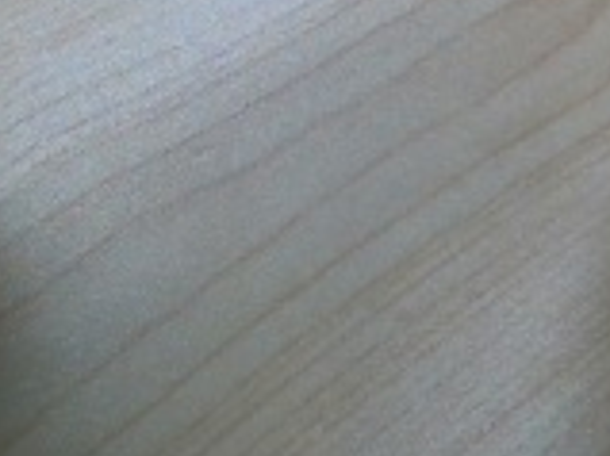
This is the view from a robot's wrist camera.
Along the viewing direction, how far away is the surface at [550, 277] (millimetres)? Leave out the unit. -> 99
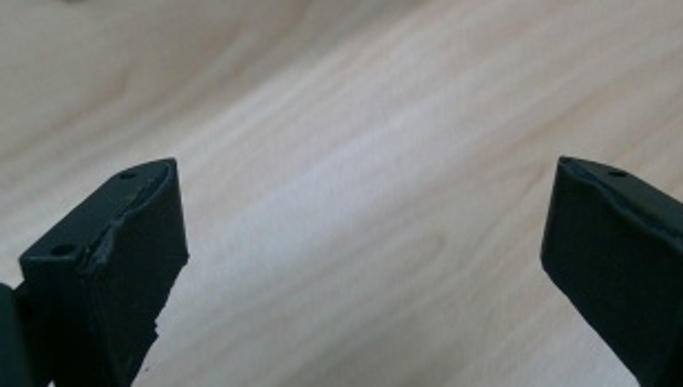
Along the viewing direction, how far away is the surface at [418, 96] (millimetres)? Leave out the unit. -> 191
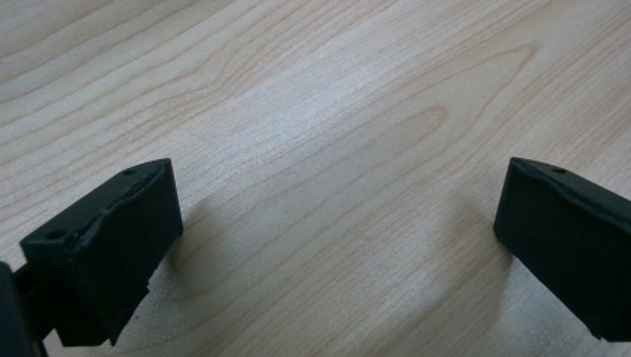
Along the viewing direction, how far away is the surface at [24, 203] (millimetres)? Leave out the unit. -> 99
